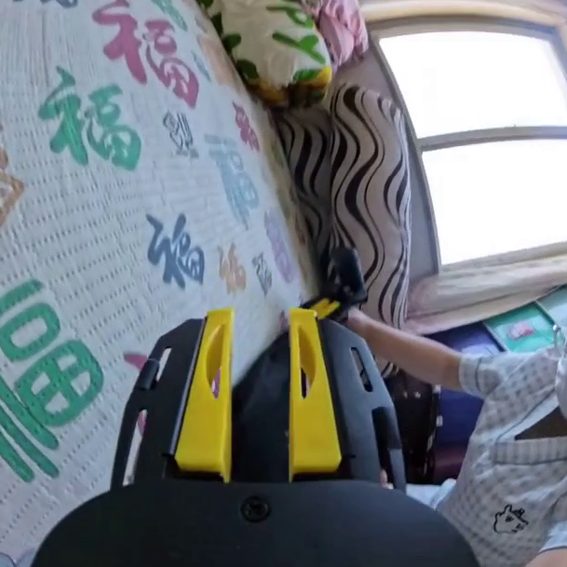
Operator: what is distance of the spot at pixel (388, 230) to the camera
Measure in centimetres. A rough figure will do.
Robot: 72
Operator: The spot at pixel (249, 288) vs the spot at pixel (258, 398): how much deeper into the scene is the first? Measure in centimetres. A rough figure will do.
Robot: 7
Operator: Looking at this photo, what's the depth of the spot at pixel (433, 473)? Measure in centimetres. A rough figure will do.
Robot: 83
Operator: Give me the difference in range between the spot at pixel (464, 188) and the spot at pixel (88, 222), the first being farther. Measure in centimetres. A rough figure will do.
Robot: 104
Operator: How far away does the spot at pixel (156, 429) sit from the point where this was shot? Measure in centimetres. A rough figure will do.
Robot: 6
